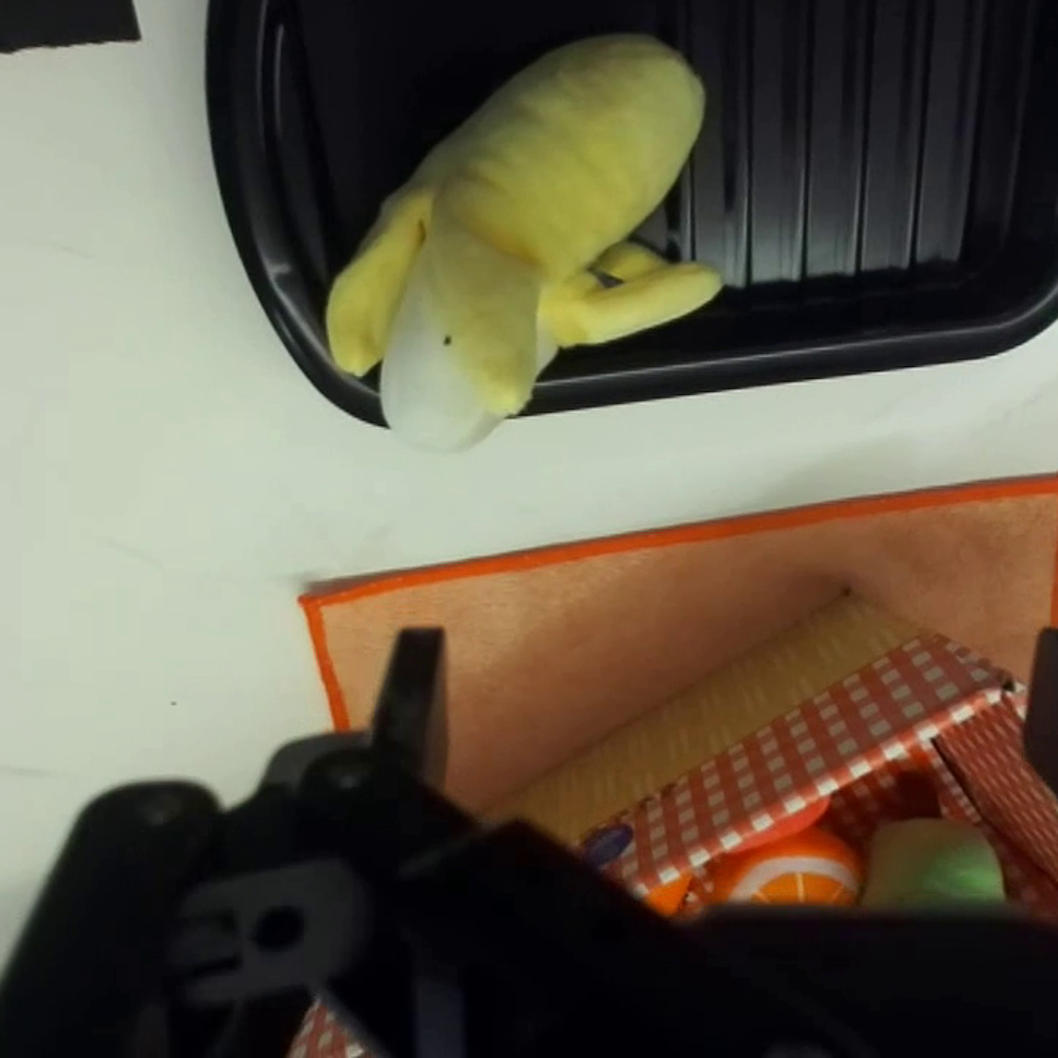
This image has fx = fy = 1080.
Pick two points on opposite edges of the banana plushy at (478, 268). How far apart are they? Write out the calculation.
Real size: about 11.6 cm
Endpoints: (333, 356), (699, 135)
Size in the image = sqrt((699 - 333)^2 + (356 - 135)^2) = 428 px
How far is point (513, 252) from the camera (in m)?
0.26
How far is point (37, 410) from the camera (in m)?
0.34
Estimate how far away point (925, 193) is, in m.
0.33
